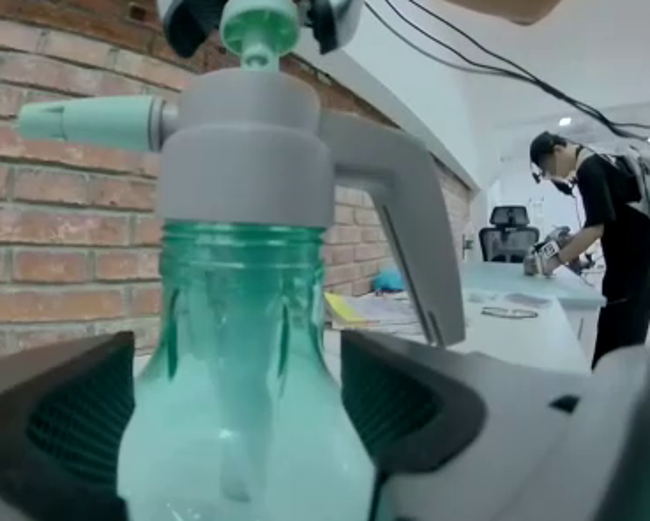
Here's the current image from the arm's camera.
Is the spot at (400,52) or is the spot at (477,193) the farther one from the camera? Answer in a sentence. The spot at (477,193), it's more distant.
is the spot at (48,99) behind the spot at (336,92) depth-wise No
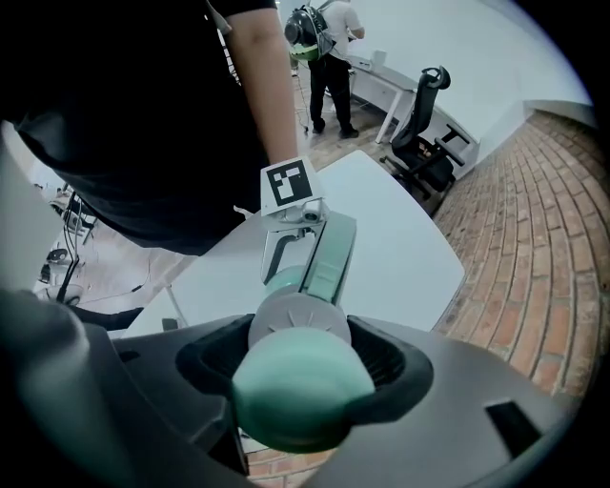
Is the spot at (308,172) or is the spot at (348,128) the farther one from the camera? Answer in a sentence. The spot at (348,128), it's more distant.
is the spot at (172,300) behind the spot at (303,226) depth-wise Yes
